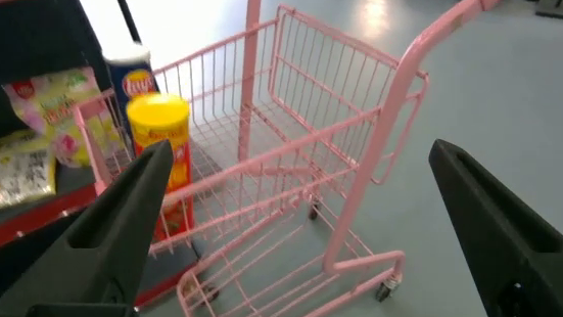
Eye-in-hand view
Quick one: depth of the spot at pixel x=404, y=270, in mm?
Approximately 1156 millimeters
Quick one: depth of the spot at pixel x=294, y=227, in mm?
Approximately 1215 millimeters
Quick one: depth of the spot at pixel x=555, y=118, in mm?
Approximately 1731 millimeters
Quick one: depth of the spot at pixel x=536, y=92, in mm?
Approximately 1887 millimeters
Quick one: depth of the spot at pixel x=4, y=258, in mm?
Approximately 975 millimeters
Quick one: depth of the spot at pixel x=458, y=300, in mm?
Approximately 1082 millimeters
